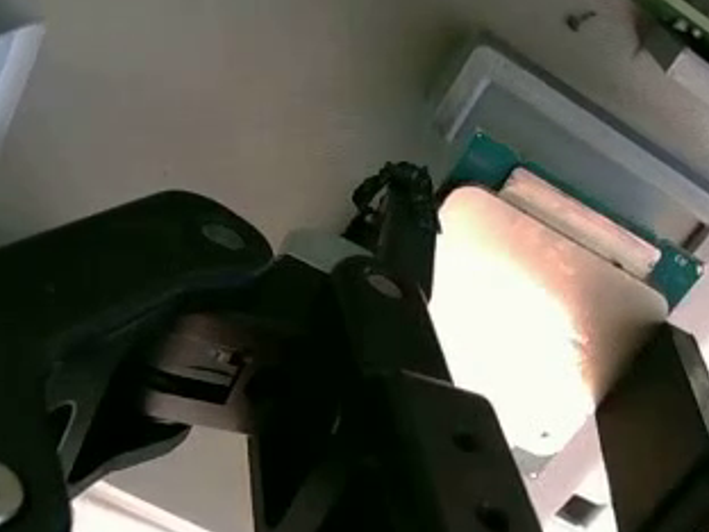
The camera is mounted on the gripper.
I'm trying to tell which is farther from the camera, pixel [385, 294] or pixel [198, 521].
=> pixel [198, 521]
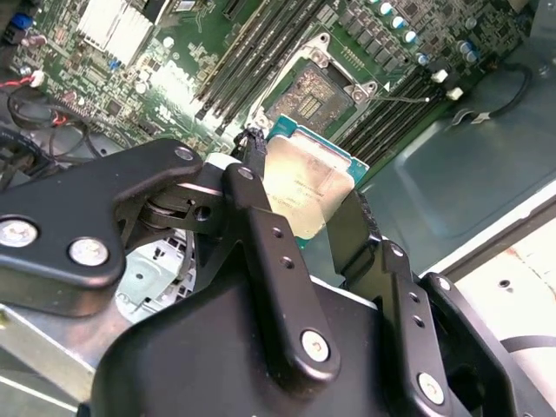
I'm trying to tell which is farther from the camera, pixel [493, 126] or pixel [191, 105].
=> pixel [191, 105]
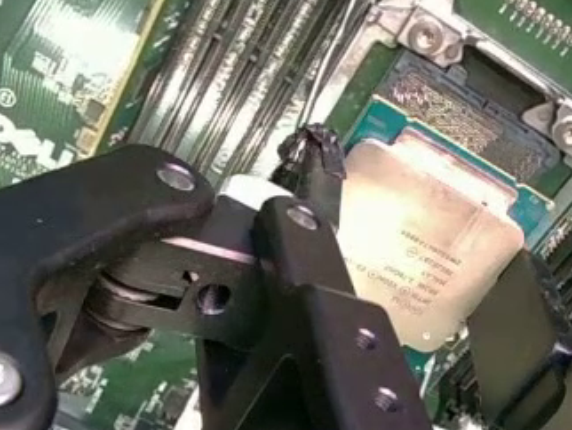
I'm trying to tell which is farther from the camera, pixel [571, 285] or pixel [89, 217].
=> pixel [571, 285]
